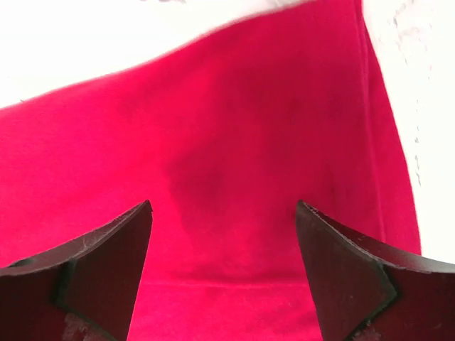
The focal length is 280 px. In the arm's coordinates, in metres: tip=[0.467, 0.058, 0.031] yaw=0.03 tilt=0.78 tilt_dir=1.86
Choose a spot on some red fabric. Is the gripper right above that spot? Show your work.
Red fabric: pixel (266, 115)
Where the gripper would land: (227, 205)
Offset right in the picture ~ 0.021 m
Offset up in the picture ~ 0.049 m
Picture right, in the arm's axes = (cos(yaw), sin(yaw)) = (cos(0.03), sin(0.03)) = (1.000, 0.030)
Picture up, in the arm's axes = (-sin(yaw), cos(yaw)) = (-0.030, 1.000)
Move = offset right * picture right + offset up * picture up = 0.021 * (1.000, 0.030) + 0.049 * (-0.030, 1.000) = (0.020, 0.050) m
Target = tip + move = (0.467, 0.058) + (0.020, 0.050) = (0.487, 0.108) m
Distance to move = sqrt(0.020**2 + 0.050**2) = 0.054 m
Lined up (within 0.02 m)? 0.054 >= 0.02, so no
